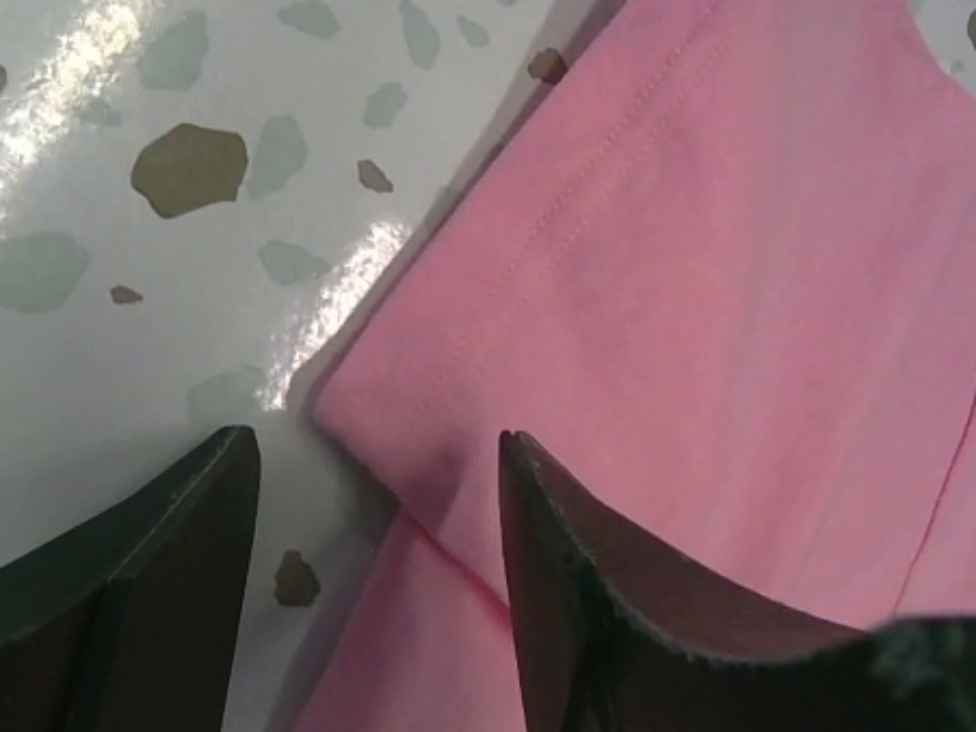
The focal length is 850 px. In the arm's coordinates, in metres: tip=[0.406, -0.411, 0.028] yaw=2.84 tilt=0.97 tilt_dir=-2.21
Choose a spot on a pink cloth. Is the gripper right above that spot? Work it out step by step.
Pink cloth: at (760, 276)
Where the gripper would land: (356, 440)
Error right in the image ≈ 0.095 m
Error up in the image ≈ 0.034 m
Image right, in the arm's axes = (cos(yaw), sin(yaw)) = (cos(2.84), sin(2.84)) = (-0.955, 0.297)
Image up, in the arm's axes = (-sin(yaw), cos(yaw)) = (-0.297, -0.955)
Move = error right * image right + error up * image up = 0.095 * (-0.955, 0.297) + 0.034 * (-0.297, -0.955) = (-0.101, -0.004) m
Goal = tip + move = (0.406, -0.411) + (-0.101, -0.004) = (0.305, -0.415) m
Length of the move = sqrt((-0.101)^2 + (-0.004)^2) = 0.101 m
Lined up (within 0.02 m)? 0.101 >= 0.02, so no
